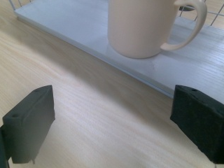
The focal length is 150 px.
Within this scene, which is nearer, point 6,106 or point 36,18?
point 6,106

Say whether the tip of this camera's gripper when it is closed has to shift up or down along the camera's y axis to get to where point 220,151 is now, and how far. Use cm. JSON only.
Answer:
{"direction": "down", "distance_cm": 2.4}

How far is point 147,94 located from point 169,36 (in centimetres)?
7.6

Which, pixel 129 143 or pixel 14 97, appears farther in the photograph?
pixel 14 97

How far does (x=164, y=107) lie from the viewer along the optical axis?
0.185 m

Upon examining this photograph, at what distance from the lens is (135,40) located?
0.600ft

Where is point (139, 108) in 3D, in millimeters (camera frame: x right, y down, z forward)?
(32, 29, 183)

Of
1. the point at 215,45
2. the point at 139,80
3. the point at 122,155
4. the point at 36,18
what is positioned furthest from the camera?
the point at 36,18

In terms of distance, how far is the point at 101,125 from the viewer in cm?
17.0

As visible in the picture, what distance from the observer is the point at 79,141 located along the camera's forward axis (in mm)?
159

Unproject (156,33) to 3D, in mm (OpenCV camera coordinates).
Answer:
(49, -56, 175)

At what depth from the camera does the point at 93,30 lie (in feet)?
0.820

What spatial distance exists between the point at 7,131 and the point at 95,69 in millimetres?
164

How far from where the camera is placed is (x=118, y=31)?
0.185 m

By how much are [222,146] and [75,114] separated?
14.0cm

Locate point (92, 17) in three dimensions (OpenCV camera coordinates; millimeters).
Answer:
(-37, -122, 274)

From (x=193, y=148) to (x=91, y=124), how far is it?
0.351 ft

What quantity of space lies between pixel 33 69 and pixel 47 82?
37mm

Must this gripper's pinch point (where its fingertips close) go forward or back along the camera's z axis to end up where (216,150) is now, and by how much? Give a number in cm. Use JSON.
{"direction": "back", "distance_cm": 4.0}

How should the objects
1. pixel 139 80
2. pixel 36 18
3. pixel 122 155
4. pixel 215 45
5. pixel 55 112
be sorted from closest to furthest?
pixel 122 155 < pixel 55 112 < pixel 139 80 < pixel 215 45 < pixel 36 18

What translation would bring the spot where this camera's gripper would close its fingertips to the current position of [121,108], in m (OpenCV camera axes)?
(0.012, 0.022, 0.071)

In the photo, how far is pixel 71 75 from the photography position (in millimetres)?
213

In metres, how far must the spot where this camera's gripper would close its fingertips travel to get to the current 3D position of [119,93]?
0.083

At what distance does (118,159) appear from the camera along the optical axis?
0.493 feet

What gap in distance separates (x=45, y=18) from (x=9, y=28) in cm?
8.0

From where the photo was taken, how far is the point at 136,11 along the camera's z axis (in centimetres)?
15.5

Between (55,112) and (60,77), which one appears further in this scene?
(60,77)
